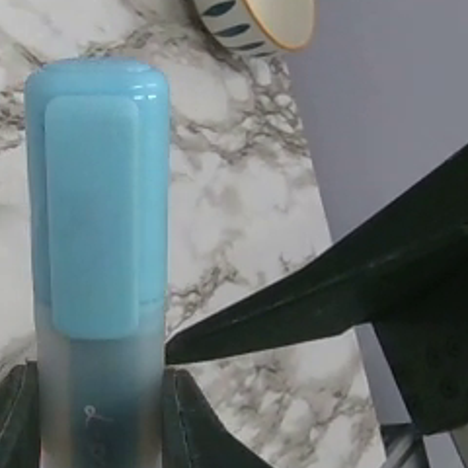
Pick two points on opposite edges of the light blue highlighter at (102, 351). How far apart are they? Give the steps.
Actual size ~ 2.2 cm
Edges: (38, 351), (162, 351)
Size in the image = 162 - 38 = 124 px
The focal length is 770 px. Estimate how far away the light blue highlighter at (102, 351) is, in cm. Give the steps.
Distance = focal length * actual size / size in the image = 770 * 2.2 / 124 = 13.7 cm
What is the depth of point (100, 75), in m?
0.119
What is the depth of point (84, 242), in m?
0.124
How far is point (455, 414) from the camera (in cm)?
21.8
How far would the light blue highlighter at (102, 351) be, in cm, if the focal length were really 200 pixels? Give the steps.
Distance = focal length * actual size / size in the image = 200 * 2.2 / 124 = 3.5 cm
